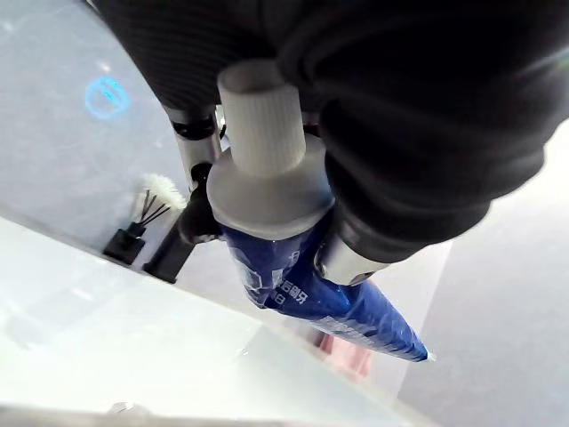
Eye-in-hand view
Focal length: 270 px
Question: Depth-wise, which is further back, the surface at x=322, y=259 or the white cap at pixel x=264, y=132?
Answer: the surface at x=322, y=259

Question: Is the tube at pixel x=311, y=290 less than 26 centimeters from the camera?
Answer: yes

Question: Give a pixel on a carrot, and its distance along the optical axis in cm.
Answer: can't see any carrot

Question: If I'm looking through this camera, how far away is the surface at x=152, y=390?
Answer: roughly 33.2 centimeters

